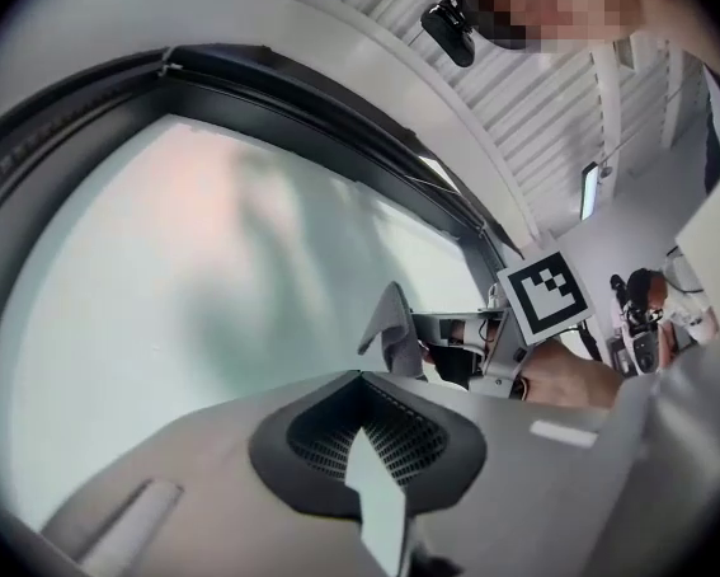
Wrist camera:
1. Give the pixel coordinates of the cloth.
column 391, row 328
2. The point at column 499, row 150 further away than the point at column 508, row 343?
yes
3. Could you work out the distance between the point at column 517, row 306 and the point at column 363, row 145 (cm)?
34.6
